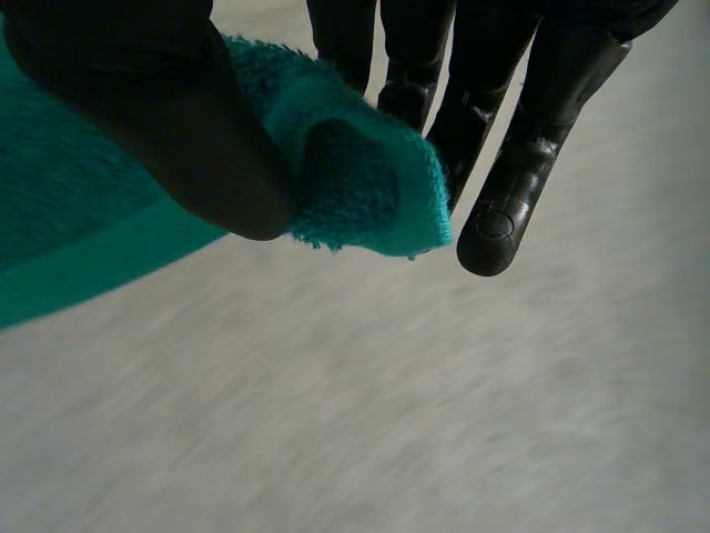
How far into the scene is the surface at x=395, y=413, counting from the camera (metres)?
Its depth is about 0.641 metres.
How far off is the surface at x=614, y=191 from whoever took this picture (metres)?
0.756 metres.
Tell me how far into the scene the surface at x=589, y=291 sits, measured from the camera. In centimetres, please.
Maybe 75.5 centimetres.
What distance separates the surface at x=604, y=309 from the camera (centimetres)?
77.0 centimetres.
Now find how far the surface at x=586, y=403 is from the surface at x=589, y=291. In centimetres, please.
It's about 19.7 centimetres.
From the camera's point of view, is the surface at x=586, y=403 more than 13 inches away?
yes
